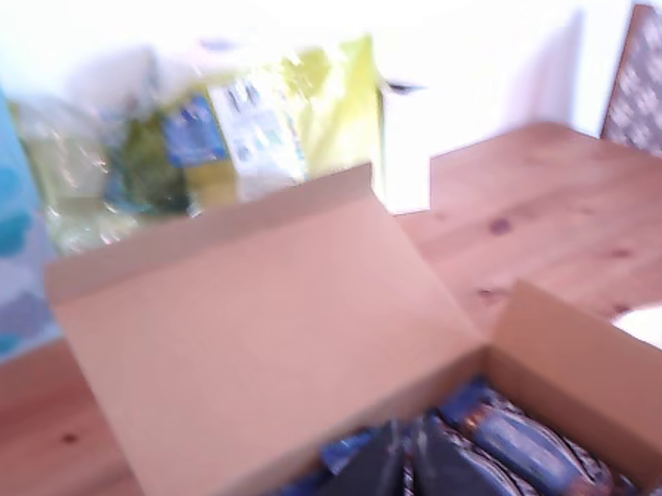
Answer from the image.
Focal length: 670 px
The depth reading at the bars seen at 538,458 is 38.6 cm.
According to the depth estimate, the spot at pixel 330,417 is 39.0 cm from the camera.
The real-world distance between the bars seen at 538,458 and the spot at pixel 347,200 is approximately 21.9 cm.
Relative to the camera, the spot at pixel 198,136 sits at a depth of 63.3 cm.
